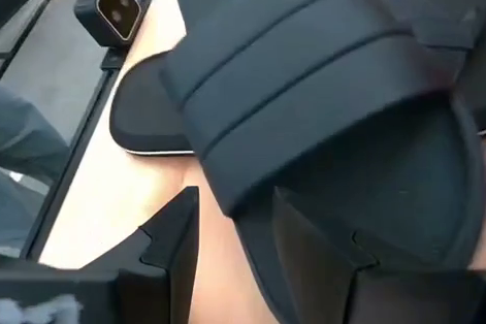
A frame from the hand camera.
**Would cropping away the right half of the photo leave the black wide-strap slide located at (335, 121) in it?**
No.

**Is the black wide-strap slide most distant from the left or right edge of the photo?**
Left.

